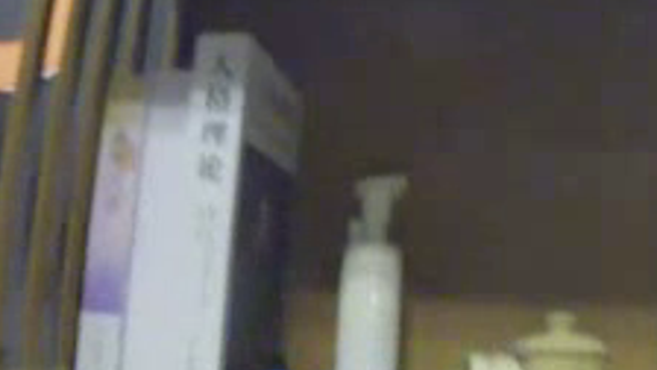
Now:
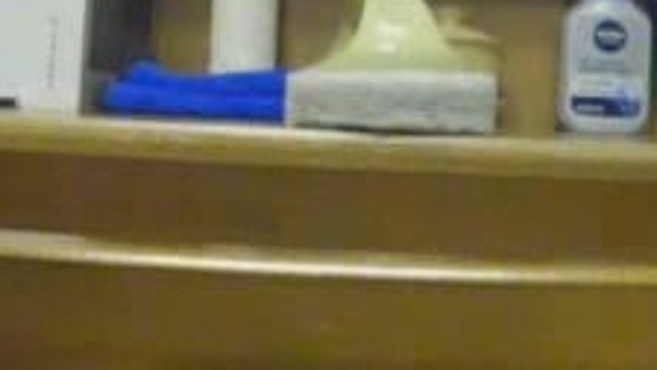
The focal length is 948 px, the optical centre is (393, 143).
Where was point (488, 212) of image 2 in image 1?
out of view
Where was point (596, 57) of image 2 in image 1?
out of view
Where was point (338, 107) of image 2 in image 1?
out of view
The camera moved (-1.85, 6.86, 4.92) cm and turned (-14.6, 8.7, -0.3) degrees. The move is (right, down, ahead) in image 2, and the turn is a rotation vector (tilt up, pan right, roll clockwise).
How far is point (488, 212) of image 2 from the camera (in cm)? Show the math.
In image 1: out of view, so can't triangulate
Depth by eye ≈ 34.1 cm
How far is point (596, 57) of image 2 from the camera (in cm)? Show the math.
In image 1: out of view, so can't triangulate
Depth by eye ≈ 62.4 cm
